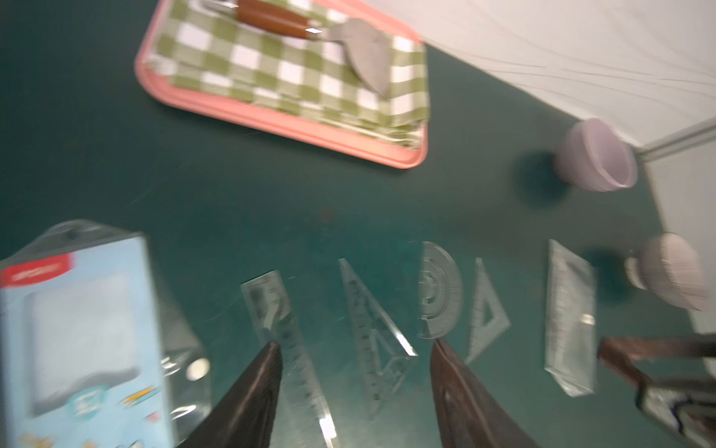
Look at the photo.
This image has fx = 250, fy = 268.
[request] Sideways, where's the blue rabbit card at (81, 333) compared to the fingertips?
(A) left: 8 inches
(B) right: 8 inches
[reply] A
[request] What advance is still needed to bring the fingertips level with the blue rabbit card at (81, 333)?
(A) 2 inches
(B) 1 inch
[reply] A
